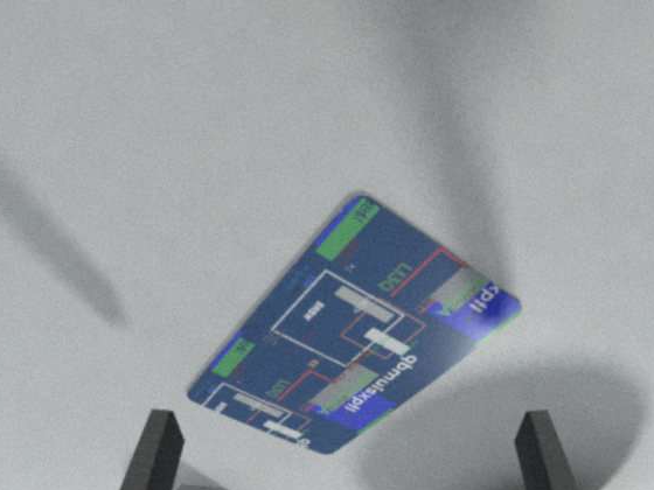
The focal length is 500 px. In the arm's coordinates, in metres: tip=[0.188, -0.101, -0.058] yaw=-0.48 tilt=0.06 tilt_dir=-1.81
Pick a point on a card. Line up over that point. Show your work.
Card: pixel (353, 331)
Spot straight below the gripper: (348, 377)
Gap right in the picture ≈ 0.002 m
Gap up in the picture ≈ 0.018 m
Picture right, in the arm's axes = (cos(yaw), sin(yaw)) = (cos(-0.48), sin(-0.48)) = (0.887, -0.462)
Picture up, in the arm's axes = (-sin(yaw), cos(yaw)) = (0.462, 0.887)
Move = gap right * picture right + gap up * picture up = 0.002 * (0.887, -0.462) + 0.018 * (0.462, 0.887) = (0.010, 0.015) m
New position = tip + move = (0.188, -0.101) + (0.010, 0.015) = (0.198, -0.086) m
Length of the move = sqrt(0.010^2 + 0.015^2) = 0.018 m
Lined up to begin with (within 0.02 m)? 0.018 < 0.02, so yes
